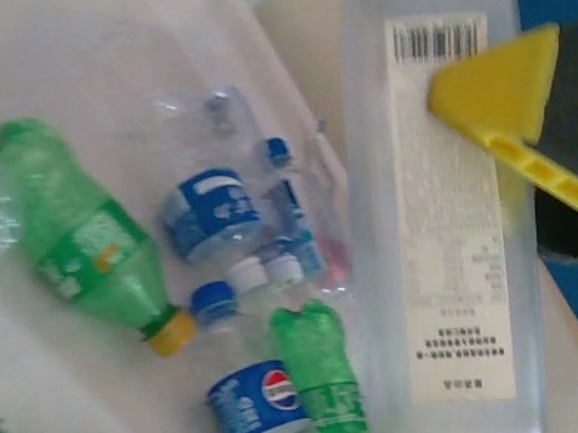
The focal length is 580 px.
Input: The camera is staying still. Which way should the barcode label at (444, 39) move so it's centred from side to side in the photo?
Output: left
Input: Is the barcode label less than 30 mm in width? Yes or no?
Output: yes
